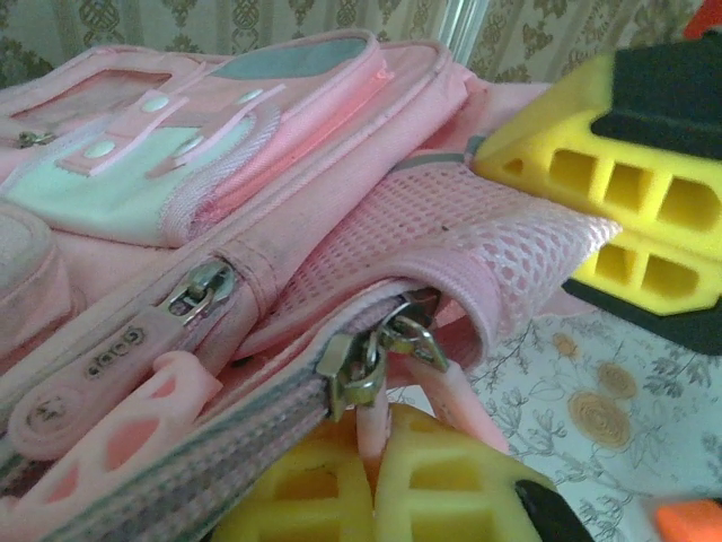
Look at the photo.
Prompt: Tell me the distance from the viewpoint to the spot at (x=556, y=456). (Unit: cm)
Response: 24.3 cm

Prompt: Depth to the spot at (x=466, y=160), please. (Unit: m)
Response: 0.123 m

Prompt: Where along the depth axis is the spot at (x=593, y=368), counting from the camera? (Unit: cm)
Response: 29.8 cm

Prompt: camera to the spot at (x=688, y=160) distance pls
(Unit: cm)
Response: 7.8 cm

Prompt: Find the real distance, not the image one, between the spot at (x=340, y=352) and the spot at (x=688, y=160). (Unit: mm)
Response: 71 mm

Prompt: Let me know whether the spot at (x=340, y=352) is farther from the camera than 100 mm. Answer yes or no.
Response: No

